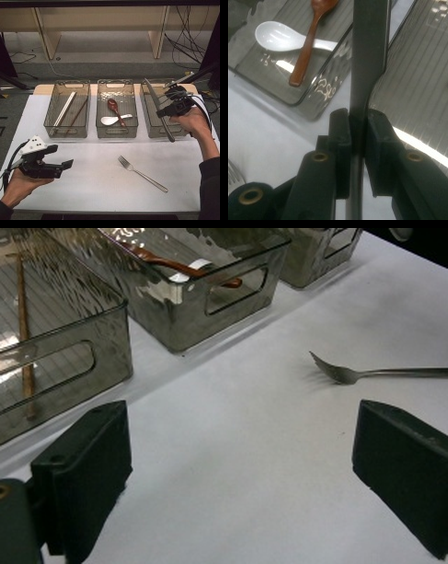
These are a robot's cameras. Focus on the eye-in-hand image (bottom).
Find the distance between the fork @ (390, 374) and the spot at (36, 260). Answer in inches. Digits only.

15.5

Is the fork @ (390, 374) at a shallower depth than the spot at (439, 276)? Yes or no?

Yes.

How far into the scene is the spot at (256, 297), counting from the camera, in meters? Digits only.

0.326

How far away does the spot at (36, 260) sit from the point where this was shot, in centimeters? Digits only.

32.5

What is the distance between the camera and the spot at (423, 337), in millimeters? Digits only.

364

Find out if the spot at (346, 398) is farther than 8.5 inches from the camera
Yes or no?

Yes.

